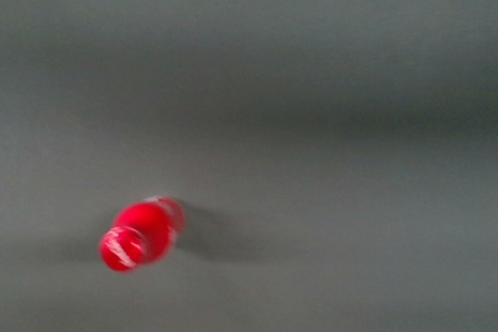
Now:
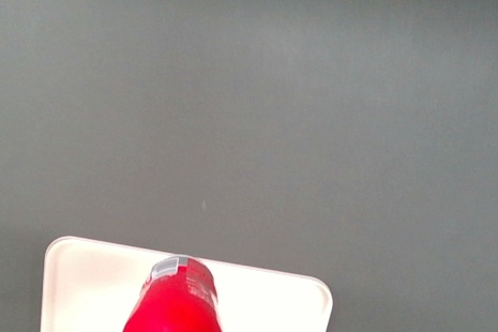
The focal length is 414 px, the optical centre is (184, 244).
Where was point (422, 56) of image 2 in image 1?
out of view
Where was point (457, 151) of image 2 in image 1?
out of view
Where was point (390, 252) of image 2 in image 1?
out of view
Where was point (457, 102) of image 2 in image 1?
out of view
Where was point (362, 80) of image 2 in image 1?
out of view
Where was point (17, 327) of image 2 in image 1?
out of view
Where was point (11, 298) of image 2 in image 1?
out of view
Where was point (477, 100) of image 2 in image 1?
out of view
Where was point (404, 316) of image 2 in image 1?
out of view
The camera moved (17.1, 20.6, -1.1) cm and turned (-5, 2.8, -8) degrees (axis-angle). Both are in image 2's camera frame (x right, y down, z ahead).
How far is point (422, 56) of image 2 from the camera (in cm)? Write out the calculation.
In image 1: out of view, so can't triangulate
Estimated depth: about 39.3 cm
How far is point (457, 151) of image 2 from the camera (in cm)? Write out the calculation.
In image 1: out of view, so can't triangulate
Estimated depth: about 41.3 cm
